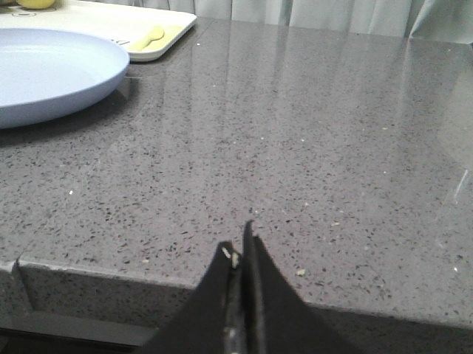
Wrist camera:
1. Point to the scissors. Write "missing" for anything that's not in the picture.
missing
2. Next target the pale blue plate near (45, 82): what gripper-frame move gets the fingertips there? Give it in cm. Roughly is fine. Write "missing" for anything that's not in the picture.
Move 19 cm to the left, 2 cm up and 27 cm forward.
